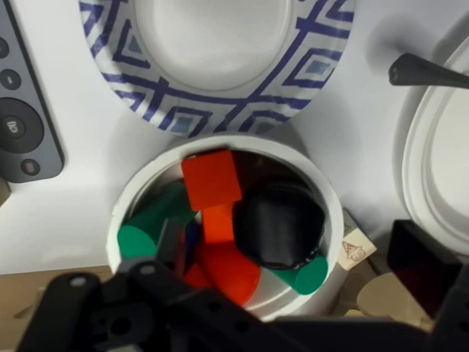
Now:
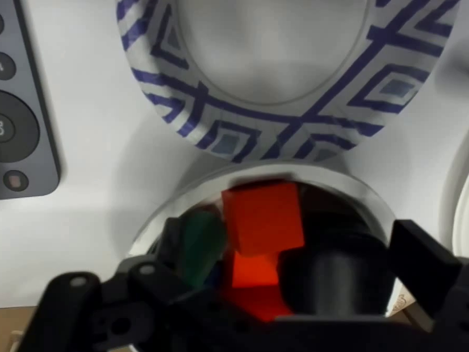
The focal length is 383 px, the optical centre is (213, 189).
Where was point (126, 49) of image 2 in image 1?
[94, 58]
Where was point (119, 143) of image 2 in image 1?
[106, 132]
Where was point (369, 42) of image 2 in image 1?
[297, 31]
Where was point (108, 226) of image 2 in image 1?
[106, 200]
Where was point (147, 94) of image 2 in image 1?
[115, 91]
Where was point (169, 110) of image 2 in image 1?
[133, 101]
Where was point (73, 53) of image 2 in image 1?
[62, 64]
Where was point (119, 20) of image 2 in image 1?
[86, 37]
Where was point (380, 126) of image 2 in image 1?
[308, 100]
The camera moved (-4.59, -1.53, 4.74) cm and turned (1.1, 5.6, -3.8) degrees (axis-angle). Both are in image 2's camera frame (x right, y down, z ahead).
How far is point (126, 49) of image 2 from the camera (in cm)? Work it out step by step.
Same point in image 1: (94, 58)
Lens distortion: small
Corrected for the turn = (94, 58) rotated by (-1.1, -5.6, 3.8) degrees = (62, 53)
Parallax in x = 62 - 126 = -64 px
Pixels from centre = 62 - 213 = -151 px
Depth = (focal length * move right - pixels from centre * move ahead) / parallax = (383 * (-4.59) - (-151) * 4.74) / (-64) = (-1757.97 - (-715.74)) / (-64) = -1042.23 / (-64) = 16.3 cm
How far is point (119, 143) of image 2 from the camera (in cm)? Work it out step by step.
Same point in image 1: (106, 132)
Lens distortion: small
Corrected for the turn = (106, 132) rotated by (-1.1, -5.6, 3.8) degrees = (69, 129)
Parallax in x = 69 - 119 = -50 px
Pixels from centre = 69 - 213 = -144 px
Depth = (focal length * move right - pixels from centre * move ahead) / parallax = (383 * (-4.59) - (-144) * 4.74) / (-50) = (-1757.97 - (-682.56)) / (-50) = -1075.41 / (-50) = 21.5 cm
